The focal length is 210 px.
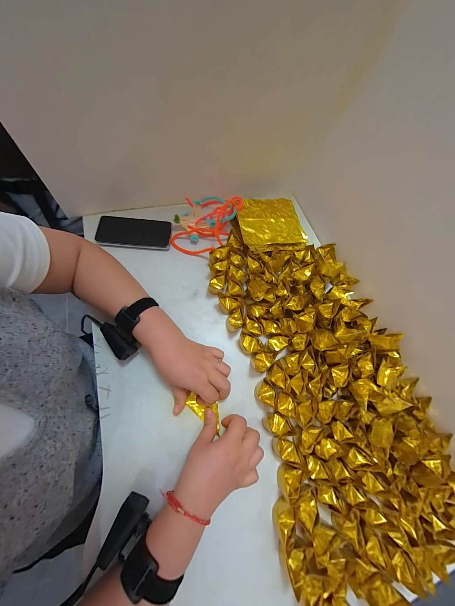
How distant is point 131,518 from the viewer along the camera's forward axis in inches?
11.05

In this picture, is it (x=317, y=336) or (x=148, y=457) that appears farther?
(x=317, y=336)

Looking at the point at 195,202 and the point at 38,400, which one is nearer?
the point at 38,400

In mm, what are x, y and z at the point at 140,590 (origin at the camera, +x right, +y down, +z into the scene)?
(-94, 310, 233)

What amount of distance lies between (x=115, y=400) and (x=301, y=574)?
36.4cm

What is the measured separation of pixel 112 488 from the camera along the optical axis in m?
0.320

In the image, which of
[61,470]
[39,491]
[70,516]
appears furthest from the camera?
[70,516]

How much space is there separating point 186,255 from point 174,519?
0.448 m

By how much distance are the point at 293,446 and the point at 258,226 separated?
0.447 meters

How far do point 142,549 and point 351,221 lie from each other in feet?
2.857

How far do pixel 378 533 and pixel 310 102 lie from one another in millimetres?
720

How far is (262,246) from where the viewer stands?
492 mm

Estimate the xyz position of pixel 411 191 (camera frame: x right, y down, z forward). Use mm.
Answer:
(494, -301, 571)

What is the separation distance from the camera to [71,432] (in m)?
0.258

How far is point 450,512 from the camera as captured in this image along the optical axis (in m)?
0.352

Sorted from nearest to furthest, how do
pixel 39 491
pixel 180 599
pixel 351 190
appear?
1. pixel 39 491
2. pixel 180 599
3. pixel 351 190

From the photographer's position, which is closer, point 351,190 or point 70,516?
point 70,516

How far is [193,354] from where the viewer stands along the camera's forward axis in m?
0.362

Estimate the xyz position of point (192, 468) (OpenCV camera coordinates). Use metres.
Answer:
(-0.048, 0.227, 0.294)

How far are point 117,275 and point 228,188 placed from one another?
16.18 inches

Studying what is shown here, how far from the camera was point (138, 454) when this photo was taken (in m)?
0.337

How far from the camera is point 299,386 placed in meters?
0.404

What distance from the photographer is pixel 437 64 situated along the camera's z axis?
0.362 m
